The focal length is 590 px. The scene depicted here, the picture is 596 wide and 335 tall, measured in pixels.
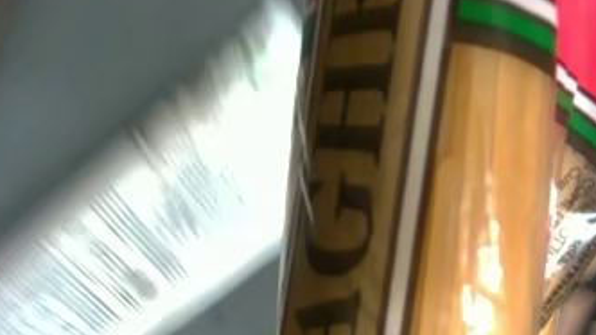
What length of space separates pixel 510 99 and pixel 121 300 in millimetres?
214

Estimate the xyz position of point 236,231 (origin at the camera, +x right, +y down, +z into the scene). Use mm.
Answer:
(-24, 26, 238)

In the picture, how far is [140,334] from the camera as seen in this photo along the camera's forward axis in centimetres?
24.4

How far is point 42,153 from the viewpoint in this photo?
26.1cm

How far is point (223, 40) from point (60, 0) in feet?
0.219

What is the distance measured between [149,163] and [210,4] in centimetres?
7.3

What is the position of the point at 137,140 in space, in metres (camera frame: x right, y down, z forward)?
(-0.066, -0.011, 0.256)

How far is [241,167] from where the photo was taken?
0.245m

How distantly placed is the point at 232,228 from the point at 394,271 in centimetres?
19.2

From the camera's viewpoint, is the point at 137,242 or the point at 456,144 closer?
the point at 456,144

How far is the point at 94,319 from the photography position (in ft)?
0.780

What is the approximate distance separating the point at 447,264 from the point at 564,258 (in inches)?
1.89

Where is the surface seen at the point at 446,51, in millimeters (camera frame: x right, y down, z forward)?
(13, -10, 49)

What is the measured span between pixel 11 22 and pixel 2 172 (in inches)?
2.42

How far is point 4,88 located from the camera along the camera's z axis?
0.847ft

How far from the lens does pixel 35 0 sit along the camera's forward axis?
254 millimetres

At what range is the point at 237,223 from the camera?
239 mm

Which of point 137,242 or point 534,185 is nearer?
point 534,185

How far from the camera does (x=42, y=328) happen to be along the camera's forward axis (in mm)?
238

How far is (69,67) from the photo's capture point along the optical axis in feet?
0.852
